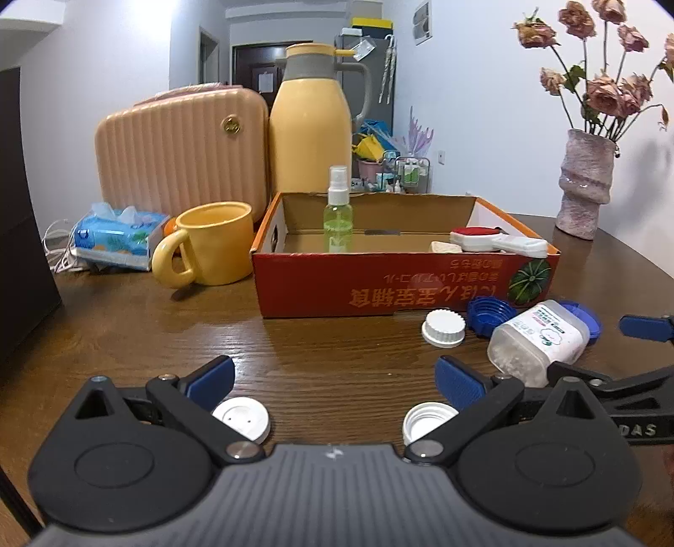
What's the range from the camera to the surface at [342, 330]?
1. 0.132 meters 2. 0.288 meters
2
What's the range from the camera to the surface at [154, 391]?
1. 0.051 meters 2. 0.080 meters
2
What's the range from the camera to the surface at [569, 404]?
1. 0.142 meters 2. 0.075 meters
2
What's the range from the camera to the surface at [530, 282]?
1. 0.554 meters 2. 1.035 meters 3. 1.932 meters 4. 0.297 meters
4
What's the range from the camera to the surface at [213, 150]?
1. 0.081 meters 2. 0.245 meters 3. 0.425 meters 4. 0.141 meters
3
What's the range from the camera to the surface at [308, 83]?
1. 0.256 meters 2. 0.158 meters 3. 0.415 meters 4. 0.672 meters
3
